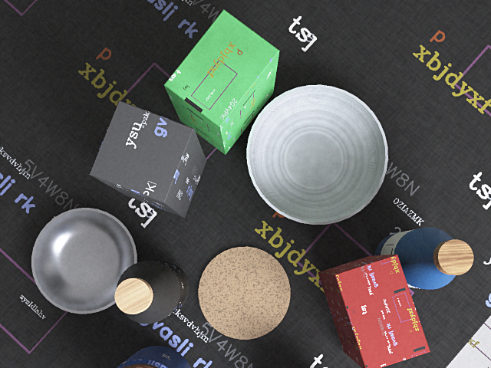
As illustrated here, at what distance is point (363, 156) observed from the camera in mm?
863

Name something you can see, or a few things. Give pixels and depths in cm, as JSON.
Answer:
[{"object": "box", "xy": [374, 311], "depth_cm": 69.3}]

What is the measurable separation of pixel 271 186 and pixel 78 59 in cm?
27.4

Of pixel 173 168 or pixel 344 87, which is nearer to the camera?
pixel 173 168

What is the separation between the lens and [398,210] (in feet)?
2.856

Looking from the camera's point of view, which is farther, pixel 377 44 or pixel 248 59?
pixel 377 44

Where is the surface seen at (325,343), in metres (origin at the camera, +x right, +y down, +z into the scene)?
(0.091, 0.180, 0.855)

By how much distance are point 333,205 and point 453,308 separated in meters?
0.181

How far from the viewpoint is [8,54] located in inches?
35.09

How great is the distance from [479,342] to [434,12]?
0.919 meters

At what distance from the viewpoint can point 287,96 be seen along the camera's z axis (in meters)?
0.842

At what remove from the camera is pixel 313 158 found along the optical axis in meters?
0.873

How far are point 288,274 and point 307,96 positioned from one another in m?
0.204

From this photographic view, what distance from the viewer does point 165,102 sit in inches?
34.83

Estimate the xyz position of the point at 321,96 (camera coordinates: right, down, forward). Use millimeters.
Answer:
(86, -99, 854)

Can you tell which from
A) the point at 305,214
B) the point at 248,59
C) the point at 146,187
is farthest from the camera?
the point at 305,214

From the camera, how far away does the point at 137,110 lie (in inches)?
26.25

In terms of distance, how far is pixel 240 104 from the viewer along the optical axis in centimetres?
72.0
